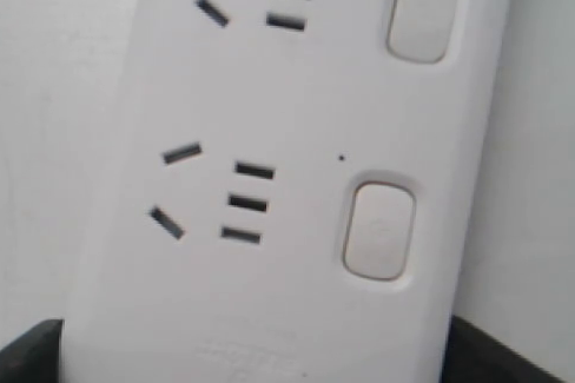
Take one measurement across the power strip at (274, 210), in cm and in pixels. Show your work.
Physical size ≈ 6.9 cm
Edges: (111, 180), (464, 245)
Size in pixels = sqrt((464 - 111)^2 + (245 - 180)^2) = 359 px
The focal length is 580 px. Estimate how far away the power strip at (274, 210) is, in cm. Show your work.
Distance from the camera = focal length * physical size / size in pixels = 580 * 6.9 / 359 = 11.1 cm
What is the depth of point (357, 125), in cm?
11.2
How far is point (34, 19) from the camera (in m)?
0.144
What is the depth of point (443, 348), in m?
0.106
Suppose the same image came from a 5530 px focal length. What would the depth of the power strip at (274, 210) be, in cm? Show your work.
Distance from the camera = focal length * physical size / size in pixels = 5530 * 6.9 / 359 = 106.3 cm
